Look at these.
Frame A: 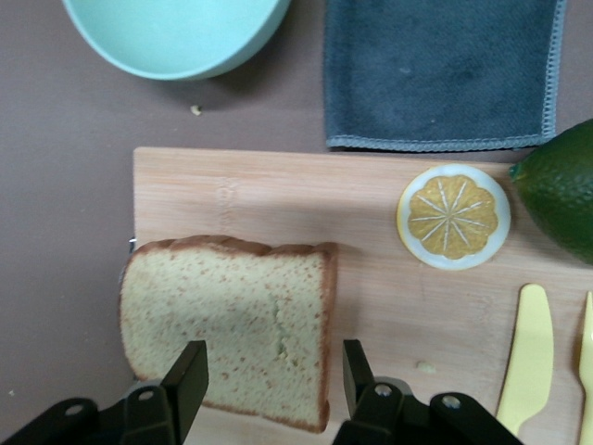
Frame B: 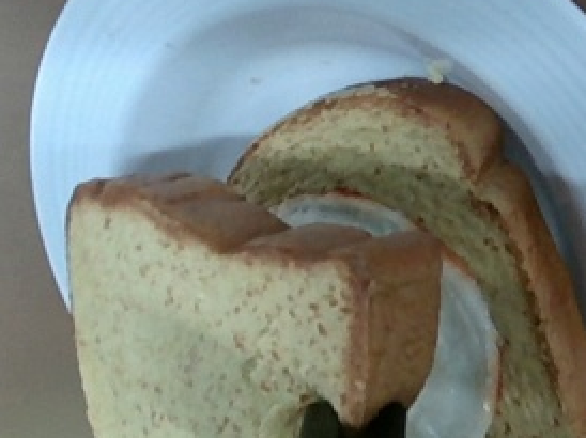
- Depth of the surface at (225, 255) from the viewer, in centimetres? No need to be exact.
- 17 cm.
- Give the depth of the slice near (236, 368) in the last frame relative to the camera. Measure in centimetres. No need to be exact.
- 17 cm.
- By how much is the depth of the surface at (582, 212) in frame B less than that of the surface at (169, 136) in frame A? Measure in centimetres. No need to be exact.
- 5 cm.
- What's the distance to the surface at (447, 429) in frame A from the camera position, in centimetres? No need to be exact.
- 10 cm.
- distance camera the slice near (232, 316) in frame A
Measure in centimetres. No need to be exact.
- 22 cm.
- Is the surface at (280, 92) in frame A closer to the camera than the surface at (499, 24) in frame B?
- No.
